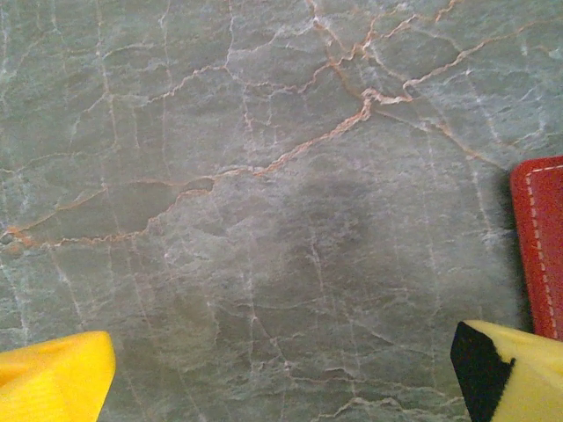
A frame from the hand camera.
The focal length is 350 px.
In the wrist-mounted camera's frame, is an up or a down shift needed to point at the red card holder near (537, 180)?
Up
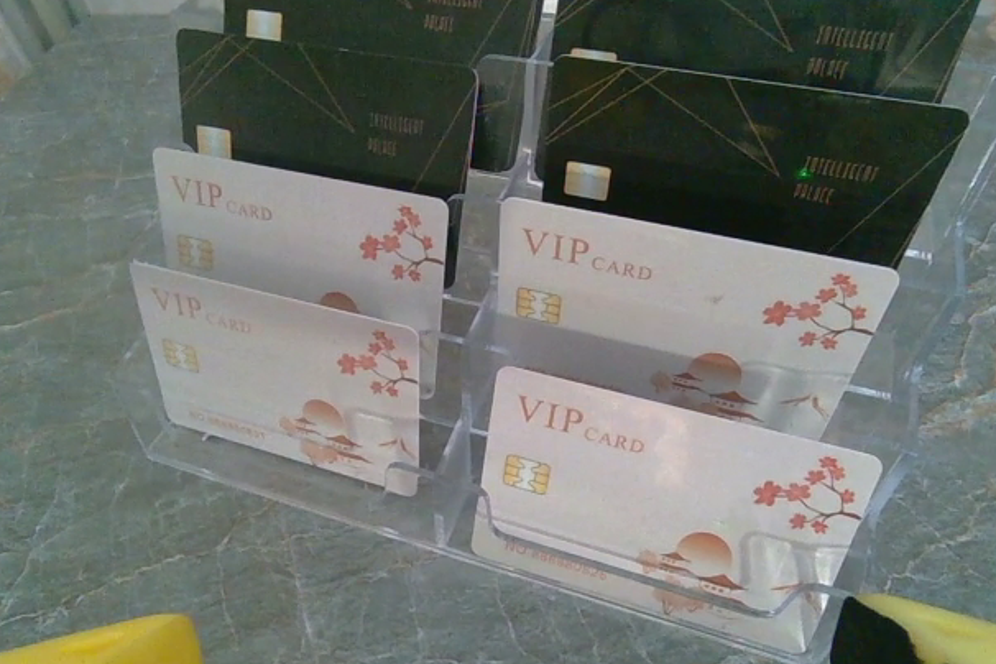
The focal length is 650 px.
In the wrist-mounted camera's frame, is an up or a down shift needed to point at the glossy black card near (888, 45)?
Up
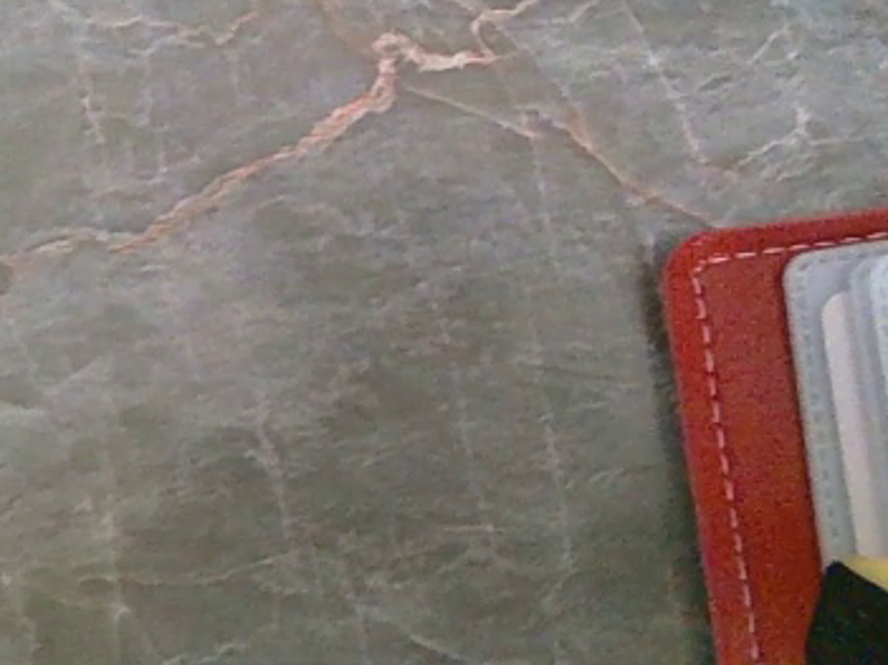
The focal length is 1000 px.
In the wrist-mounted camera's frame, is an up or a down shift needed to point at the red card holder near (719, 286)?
Up
